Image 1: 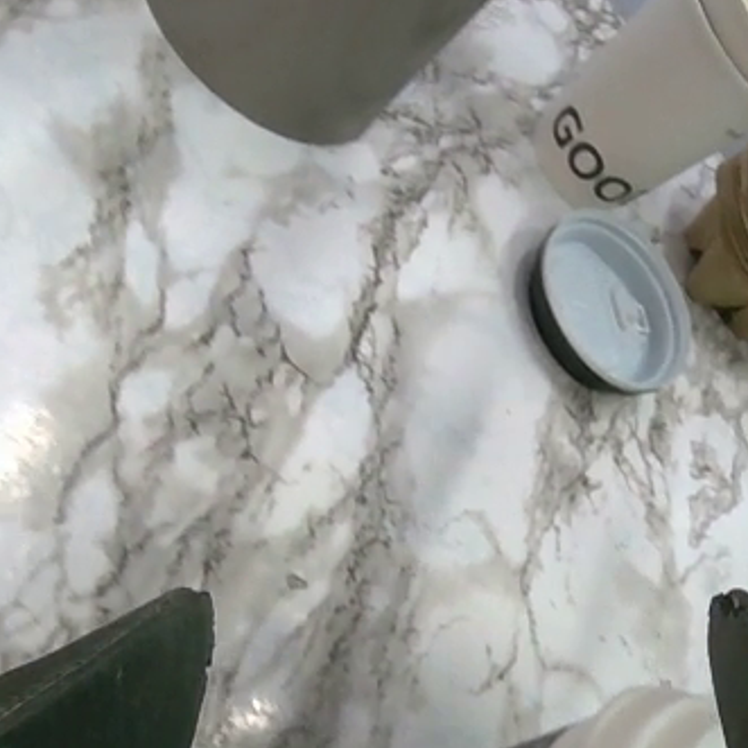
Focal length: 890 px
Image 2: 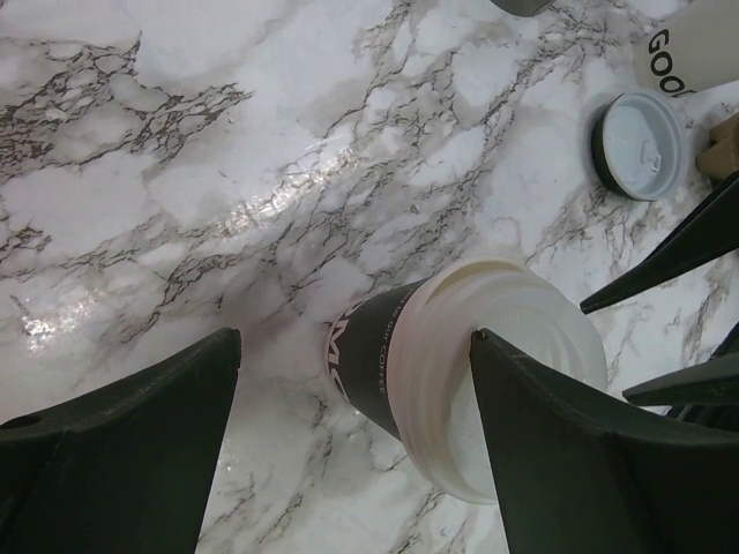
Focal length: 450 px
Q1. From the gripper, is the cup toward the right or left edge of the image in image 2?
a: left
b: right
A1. b

